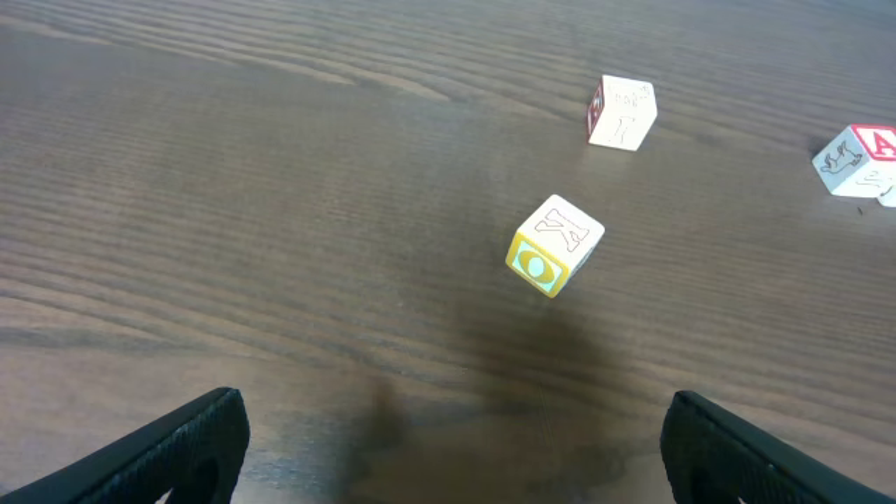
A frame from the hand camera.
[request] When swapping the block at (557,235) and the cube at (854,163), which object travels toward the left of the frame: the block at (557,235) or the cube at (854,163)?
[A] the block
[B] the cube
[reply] [B] the cube
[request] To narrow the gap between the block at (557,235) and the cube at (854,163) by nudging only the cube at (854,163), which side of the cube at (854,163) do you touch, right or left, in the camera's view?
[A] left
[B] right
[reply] [B] right
